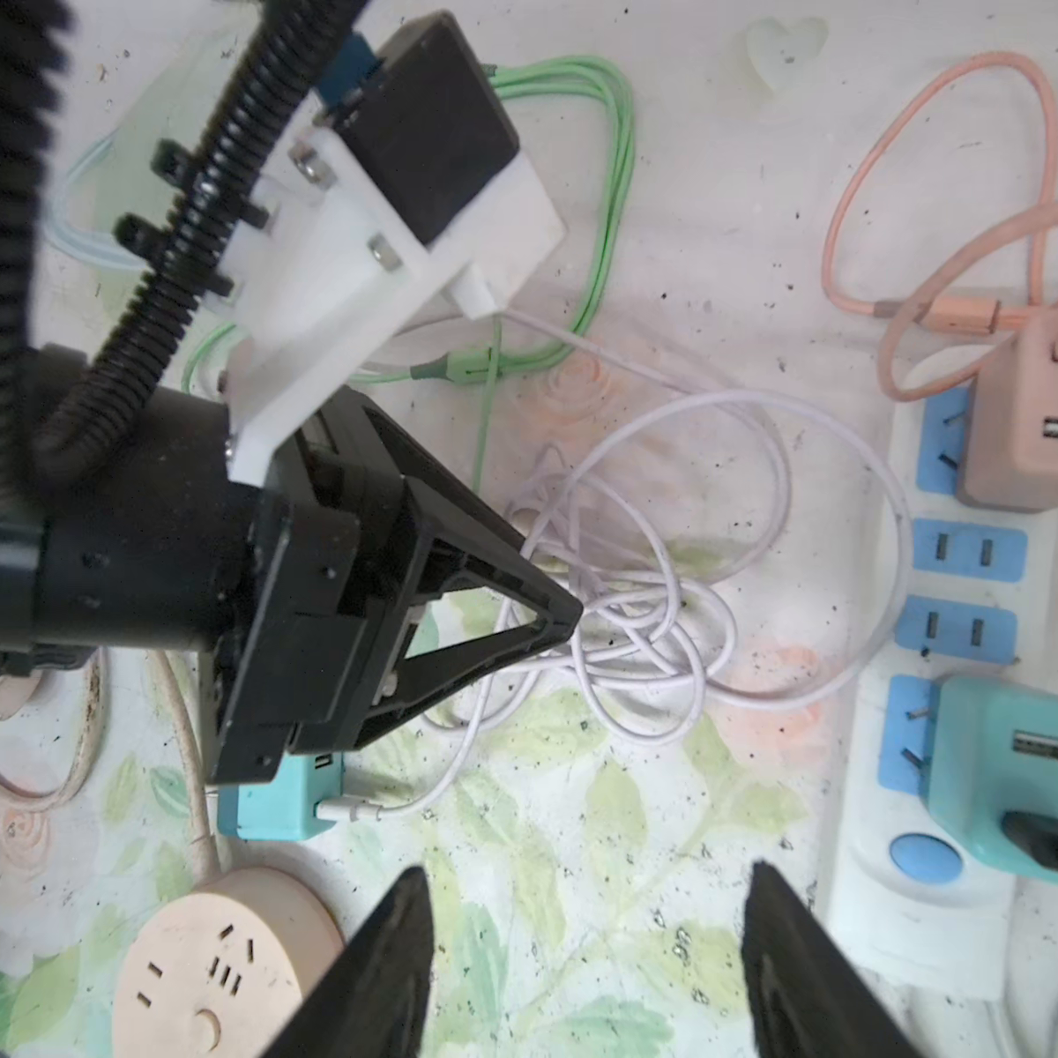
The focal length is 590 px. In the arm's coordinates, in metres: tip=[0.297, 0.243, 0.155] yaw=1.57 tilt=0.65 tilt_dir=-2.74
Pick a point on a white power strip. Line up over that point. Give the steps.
White power strip: pixel (912, 905)
Going straight down, the gripper lands at: (687, 743)
Offset right in the image ~ 0.071 m
Offset up in the image ~ -0.038 m
Image right, in the arm's axes = (cos(yaw), sin(yaw)) = (cos(1.57), sin(1.57)) = (0.001, 1.000)
Image up, in the arm's axes = (-sin(yaw), cos(yaw)) = (-1.000, 0.001)
Move = offset right * image right + offset up * image up = 0.071 * (0.001, 1.000) + (-0.038) * (-1.000, 0.001) = (0.038, 0.071) m
New position = tip + move = (0.297, 0.243) + (0.038, 0.071) = (0.335, 0.314) m
Distance to move = sqrt(0.038**2 + 0.071**2) = 0.081 m
Lined up to begin with (within 0.02 m)? 0.081 >= 0.02, so no
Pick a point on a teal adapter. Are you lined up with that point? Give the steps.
Teal adapter: pixel (1012, 740)
Going straight down, the gripper lands at: (687, 743)
Offset right in the image ~ 0.087 m
Offset up in the image ~ 0.014 m
Image right, in the arm's axes = (cos(yaw), sin(yaw)) = (cos(1.57), sin(1.57)) = (0.001, 1.000)
Image up, in the arm's axes = (-sin(yaw), cos(yaw)) = (-1.000, 0.001)
Move = offset right * image right + offset up * image up = 0.087 * (0.001, 1.000) + 0.014 * (-1.000, 0.001) = (-0.014, 0.087) m
New position = tip + move = (0.297, 0.243) + (-0.014, 0.087) = (0.283, 0.330) m
Distance to move = sqrt((-0.014)**2 + 0.087**2) = 0.088 m
Lined up (within 0.02 m)? 0.088 >= 0.02, so no
